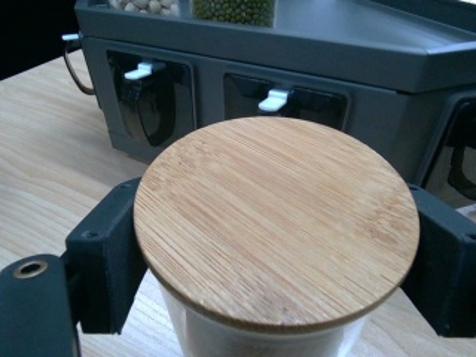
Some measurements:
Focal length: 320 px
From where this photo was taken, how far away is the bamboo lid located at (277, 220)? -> 6.1 centimeters
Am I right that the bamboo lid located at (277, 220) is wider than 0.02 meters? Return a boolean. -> True
